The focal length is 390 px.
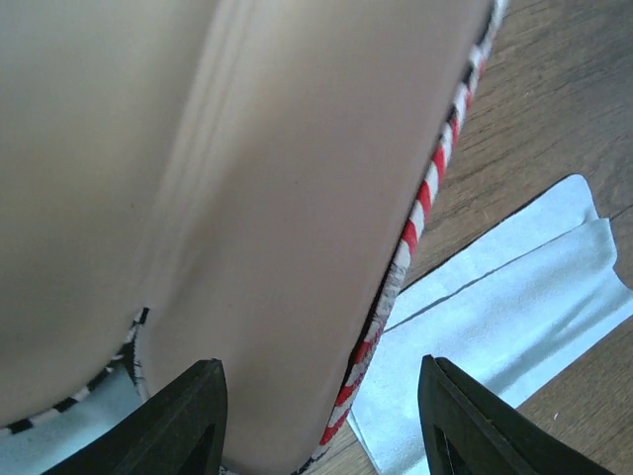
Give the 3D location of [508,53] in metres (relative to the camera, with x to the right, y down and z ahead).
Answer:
(0.068, -0.067, 0.138)

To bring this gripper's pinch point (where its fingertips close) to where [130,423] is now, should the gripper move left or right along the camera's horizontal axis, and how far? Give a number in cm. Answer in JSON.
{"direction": "left", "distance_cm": 3.1}

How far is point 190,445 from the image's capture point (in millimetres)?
72

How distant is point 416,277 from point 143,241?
9.0cm

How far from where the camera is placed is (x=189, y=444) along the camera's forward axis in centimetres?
7.1

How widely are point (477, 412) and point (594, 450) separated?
18.7cm

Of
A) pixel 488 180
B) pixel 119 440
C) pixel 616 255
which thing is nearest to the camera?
pixel 119 440

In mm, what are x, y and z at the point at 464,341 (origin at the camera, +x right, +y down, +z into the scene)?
(55, 39, 148)

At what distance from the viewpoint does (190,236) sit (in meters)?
0.112

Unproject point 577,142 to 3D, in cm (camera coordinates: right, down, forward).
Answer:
(10.5, -4.0, 15.7)

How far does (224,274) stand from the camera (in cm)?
11.2

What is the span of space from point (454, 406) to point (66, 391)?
0.099 m

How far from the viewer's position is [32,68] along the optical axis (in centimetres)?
9.0

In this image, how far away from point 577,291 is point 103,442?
0.594ft

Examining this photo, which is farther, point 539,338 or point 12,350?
point 539,338

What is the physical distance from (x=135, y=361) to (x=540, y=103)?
0.167 meters

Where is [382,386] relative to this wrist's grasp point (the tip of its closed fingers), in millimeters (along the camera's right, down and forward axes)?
(21, 17, 42)

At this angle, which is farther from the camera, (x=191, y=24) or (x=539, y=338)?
(x=539, y=338)

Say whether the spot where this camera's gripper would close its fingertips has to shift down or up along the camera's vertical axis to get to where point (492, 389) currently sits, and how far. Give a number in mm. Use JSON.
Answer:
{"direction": "down", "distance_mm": 25}

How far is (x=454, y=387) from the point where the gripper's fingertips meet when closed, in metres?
0.033

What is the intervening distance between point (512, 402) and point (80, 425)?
0.506 feet

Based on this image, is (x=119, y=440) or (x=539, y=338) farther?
(x=539, y=338)

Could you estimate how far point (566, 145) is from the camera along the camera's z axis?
0.155 metres

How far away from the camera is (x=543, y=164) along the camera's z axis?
152mm

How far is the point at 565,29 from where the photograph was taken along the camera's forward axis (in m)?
0.146

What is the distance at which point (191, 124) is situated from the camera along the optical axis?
0.106 meters

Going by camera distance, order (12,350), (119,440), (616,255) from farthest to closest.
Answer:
(616,255) → (12,350) → (119,440)
